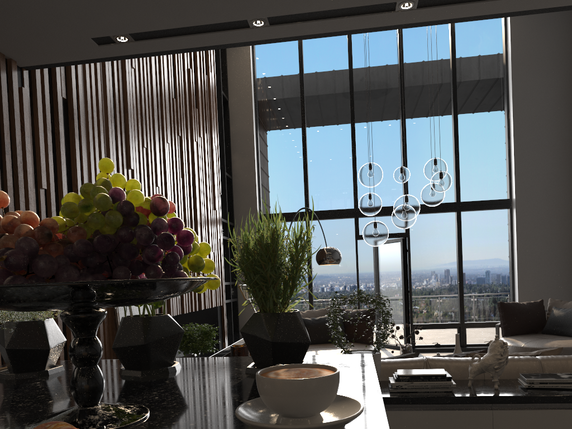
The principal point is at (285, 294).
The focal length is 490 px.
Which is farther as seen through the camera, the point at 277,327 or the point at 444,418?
the point at 444,418

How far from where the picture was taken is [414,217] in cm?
445

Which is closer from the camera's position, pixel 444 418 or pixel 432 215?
pixel 444 418

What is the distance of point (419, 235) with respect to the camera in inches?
333

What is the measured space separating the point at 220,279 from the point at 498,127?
211 inches

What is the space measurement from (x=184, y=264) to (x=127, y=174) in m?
3.77

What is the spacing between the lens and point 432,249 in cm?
845

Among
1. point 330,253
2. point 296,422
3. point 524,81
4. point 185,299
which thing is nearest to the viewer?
point 296,422

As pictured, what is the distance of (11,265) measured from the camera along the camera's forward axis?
513 mm

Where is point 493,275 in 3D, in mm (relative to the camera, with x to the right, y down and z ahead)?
(3532, -323, 8323)

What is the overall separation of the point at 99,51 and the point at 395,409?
8.33 ft

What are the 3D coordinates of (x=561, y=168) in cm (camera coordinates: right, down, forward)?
(444, -202, 787)

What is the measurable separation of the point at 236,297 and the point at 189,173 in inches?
127

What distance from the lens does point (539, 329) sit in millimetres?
7005

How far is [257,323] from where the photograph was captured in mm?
953

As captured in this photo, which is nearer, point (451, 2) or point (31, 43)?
point (451, 2)

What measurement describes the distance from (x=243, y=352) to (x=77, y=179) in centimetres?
173

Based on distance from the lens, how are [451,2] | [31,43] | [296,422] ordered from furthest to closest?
[31,43] > [451,2] > [296,422]

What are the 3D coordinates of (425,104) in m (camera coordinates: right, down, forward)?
(2.40, -3.25, 8.37)

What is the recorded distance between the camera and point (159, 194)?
0.67 m

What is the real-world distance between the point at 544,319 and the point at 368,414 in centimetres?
733

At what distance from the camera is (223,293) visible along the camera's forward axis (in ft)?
23.2

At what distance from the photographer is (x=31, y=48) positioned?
8.71ft
